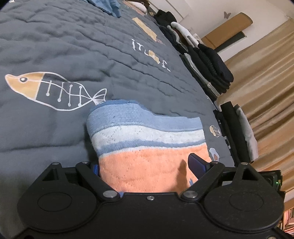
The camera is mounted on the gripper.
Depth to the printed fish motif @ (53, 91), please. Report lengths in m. 0.115 metres
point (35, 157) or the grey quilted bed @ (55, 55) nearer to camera Point (35, 157)
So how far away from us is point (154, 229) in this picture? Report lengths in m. 0.040 metres
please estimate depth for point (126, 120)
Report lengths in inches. 4.2 inches
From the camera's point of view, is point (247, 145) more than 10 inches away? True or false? True
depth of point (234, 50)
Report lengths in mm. 1465 millimetres
